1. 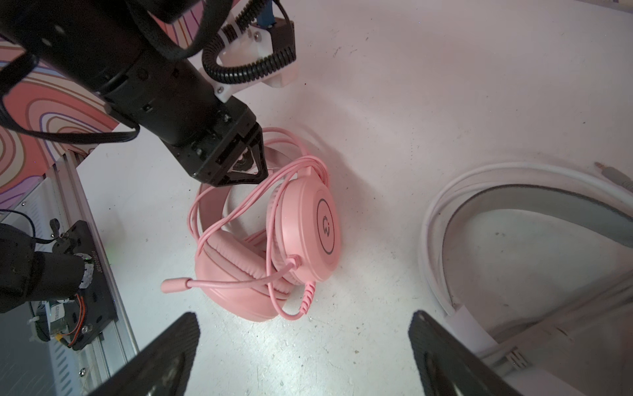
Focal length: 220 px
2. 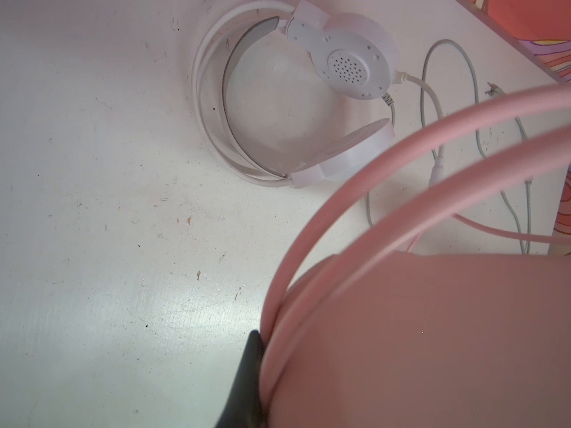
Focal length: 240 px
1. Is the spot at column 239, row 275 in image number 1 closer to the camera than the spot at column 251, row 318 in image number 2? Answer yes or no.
Yes.
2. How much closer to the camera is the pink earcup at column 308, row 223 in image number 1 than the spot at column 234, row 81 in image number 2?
9.4cm.
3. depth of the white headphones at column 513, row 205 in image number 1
Around 22.2cm.
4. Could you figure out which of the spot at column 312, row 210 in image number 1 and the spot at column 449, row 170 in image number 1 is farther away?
The spot at column 449, row 170 in image number 1.
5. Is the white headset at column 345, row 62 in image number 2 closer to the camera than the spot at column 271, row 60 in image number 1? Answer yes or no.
No.
